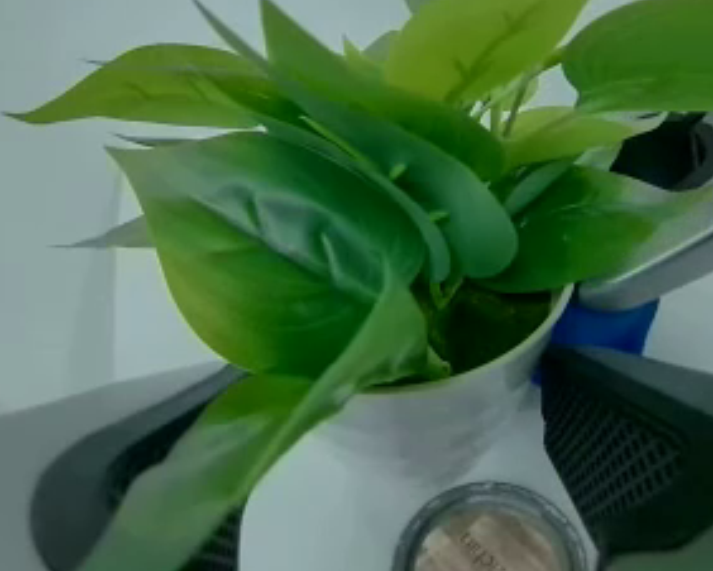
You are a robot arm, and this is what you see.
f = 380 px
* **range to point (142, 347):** 30.5 centimeters
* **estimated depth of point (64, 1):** 47.7 centimeters
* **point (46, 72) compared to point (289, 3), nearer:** Point (46, 72)
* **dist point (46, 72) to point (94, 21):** 13.2 centimeters
